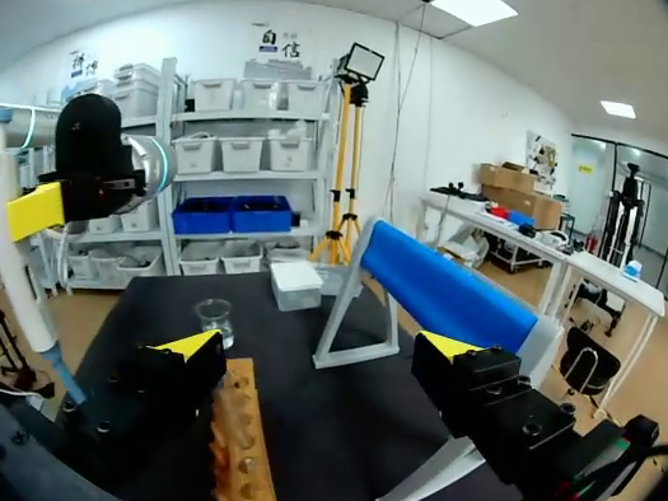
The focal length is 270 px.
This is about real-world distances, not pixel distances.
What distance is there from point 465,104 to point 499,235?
1.926 meters

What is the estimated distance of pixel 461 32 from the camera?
1911 mm

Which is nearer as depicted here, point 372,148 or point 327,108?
point 327,108

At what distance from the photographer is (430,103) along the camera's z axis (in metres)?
2.458

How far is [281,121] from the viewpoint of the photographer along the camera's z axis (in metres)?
1.957

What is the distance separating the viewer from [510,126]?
2903 mm

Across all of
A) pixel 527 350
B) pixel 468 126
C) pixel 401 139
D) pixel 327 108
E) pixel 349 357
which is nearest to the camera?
pixel 527 350

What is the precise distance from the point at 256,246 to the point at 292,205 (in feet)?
1.656

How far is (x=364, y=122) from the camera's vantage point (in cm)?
232.0

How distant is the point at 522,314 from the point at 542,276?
3.494 meters

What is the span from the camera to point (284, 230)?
73.01 inches

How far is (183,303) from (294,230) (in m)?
1.372

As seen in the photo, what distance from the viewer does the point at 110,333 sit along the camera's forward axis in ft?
1.345

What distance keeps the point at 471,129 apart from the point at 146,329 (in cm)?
348.3

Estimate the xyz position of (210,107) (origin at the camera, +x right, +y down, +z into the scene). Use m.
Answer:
(-0.808, -0.942, 1.455)

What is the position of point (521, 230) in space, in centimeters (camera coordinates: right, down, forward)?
(130.0, -12.2, 153.3)

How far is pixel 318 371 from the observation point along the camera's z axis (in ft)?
1.431

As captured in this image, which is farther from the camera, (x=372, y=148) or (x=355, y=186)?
(x=372, y=148)

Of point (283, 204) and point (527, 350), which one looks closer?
point (527, 350)

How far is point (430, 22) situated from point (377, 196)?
201.7 centimetres

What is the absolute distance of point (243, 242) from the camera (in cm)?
216.7

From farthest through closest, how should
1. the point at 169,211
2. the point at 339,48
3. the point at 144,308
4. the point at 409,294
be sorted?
the point at 339,48, the point at 169,211, the point at 144,308, the point at 409,294

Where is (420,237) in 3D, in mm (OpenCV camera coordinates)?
(915, -137, 2738)
